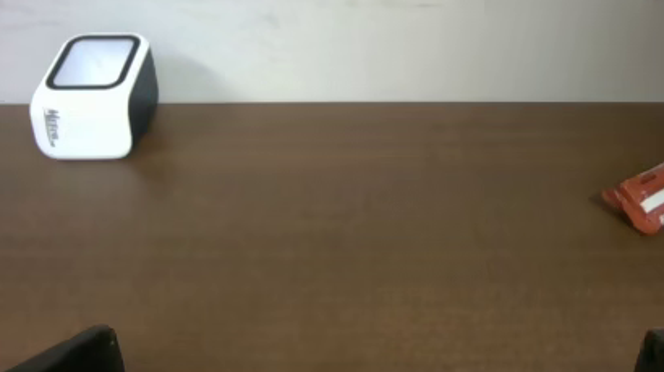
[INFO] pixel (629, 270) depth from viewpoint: 35.7 cm
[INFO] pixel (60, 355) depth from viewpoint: 8.4 cm
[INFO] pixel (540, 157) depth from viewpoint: 49.6 cm
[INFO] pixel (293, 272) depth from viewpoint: 37.3 cm
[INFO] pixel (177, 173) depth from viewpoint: 49.6 cm
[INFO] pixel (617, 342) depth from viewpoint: 30.6 cm
